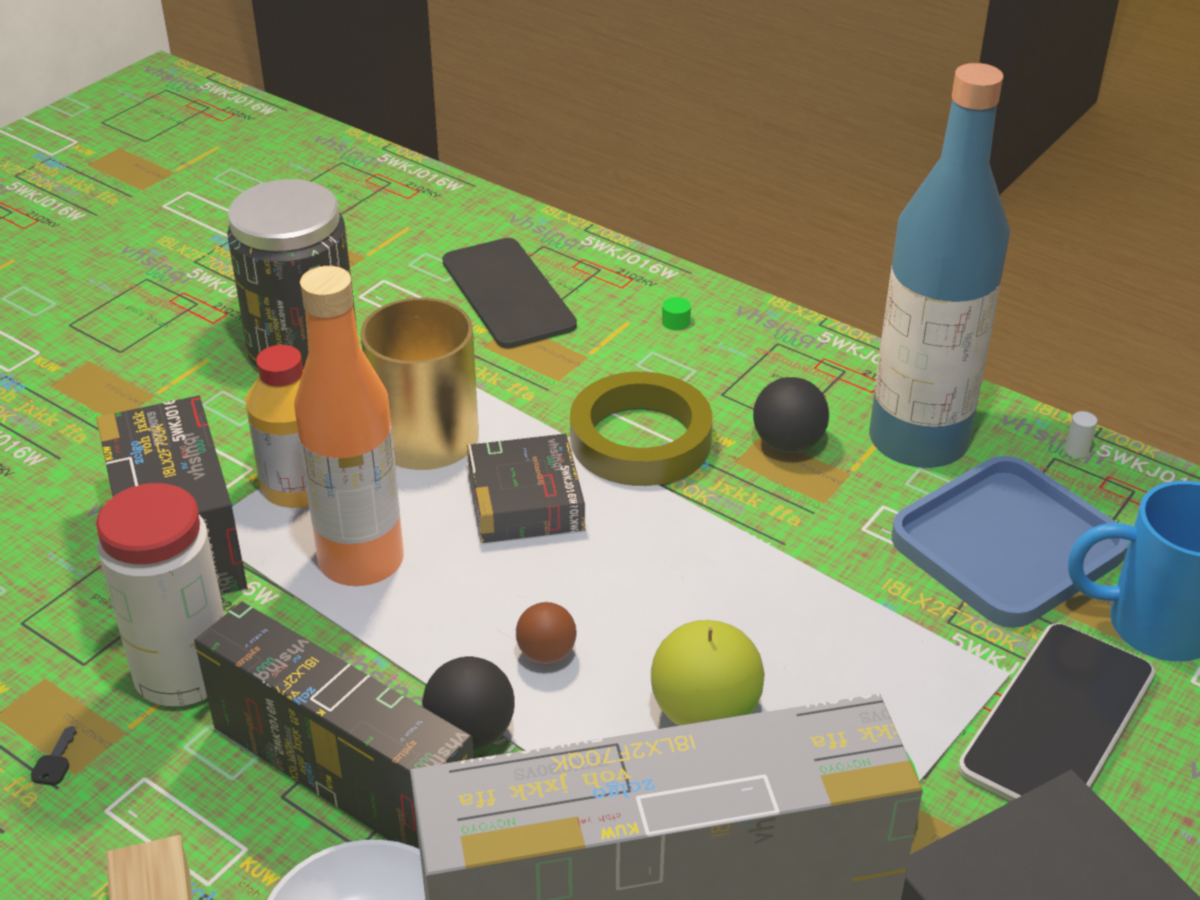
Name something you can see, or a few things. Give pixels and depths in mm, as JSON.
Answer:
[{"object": "bottle", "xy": [277, 427], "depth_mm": 1130}]

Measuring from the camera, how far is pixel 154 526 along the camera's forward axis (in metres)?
0.961

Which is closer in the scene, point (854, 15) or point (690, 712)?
point (690, 712)

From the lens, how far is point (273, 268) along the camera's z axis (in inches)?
48.11

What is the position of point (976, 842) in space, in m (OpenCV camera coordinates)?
(0.205, 0.214, 0.893)

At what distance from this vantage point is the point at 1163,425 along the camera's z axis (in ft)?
8.634

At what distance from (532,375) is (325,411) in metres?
0.303

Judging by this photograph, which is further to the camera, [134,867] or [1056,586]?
[1056,586]

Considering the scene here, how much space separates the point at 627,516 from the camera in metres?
1.172

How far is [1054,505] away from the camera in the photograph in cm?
118.1

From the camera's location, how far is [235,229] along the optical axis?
1.222 m

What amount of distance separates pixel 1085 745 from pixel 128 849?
56.9 centimetres

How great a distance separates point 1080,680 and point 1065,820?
161 millimetres

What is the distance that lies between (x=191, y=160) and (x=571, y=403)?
51.9 cm

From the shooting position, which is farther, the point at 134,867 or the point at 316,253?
the point at 316,253

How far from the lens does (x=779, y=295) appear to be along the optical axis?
9.538 ft

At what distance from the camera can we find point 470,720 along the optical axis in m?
0.974

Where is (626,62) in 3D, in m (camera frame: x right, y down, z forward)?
(0.058, -0.847, 3.583)
